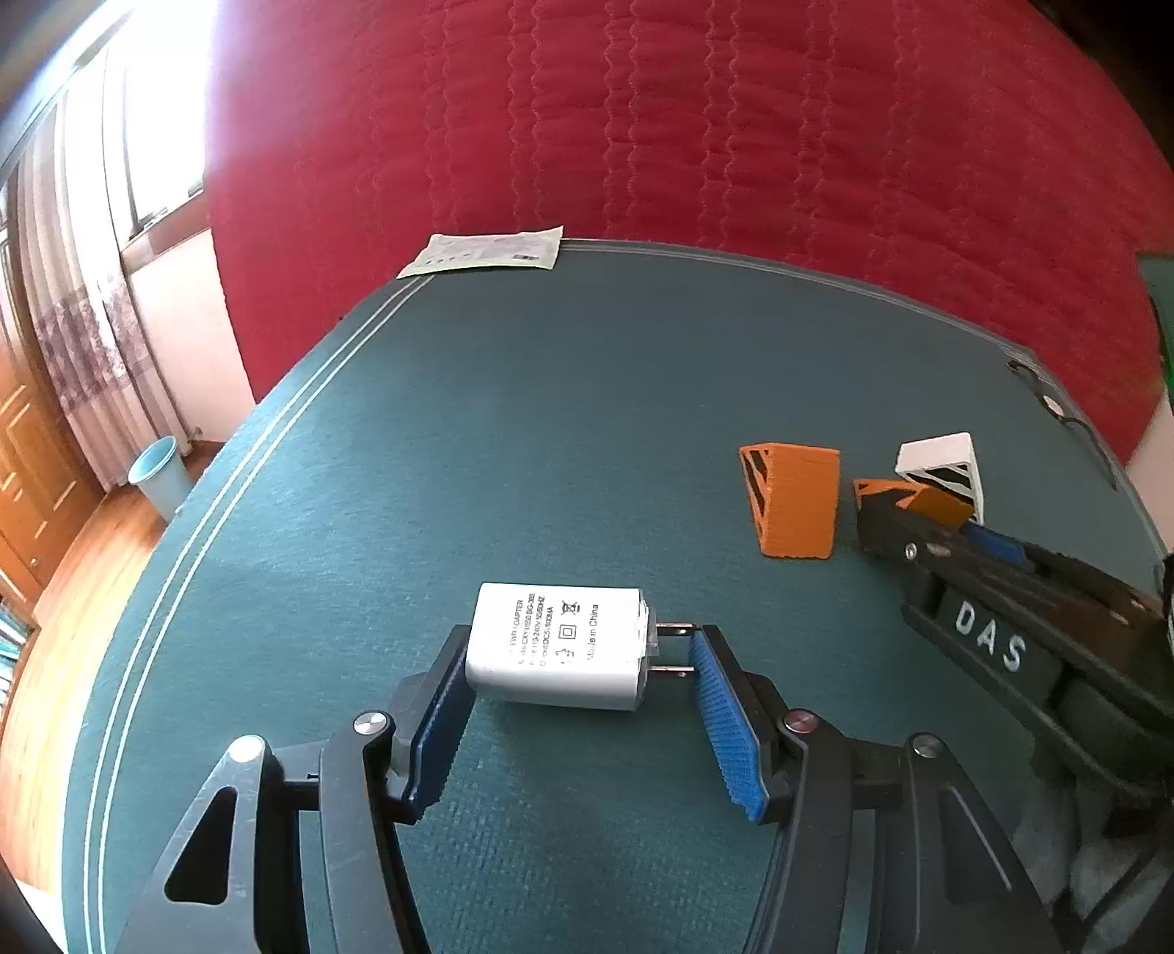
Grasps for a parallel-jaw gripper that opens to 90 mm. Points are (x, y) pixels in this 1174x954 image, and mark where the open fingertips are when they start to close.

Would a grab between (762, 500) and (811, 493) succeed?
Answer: No

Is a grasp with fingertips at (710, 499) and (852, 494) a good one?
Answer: Yes

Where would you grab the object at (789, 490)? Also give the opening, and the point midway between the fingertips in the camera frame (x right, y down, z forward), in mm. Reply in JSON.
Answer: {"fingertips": [[726, 487], [842, 497]], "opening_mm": 51, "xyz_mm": [76, -9, 164]}

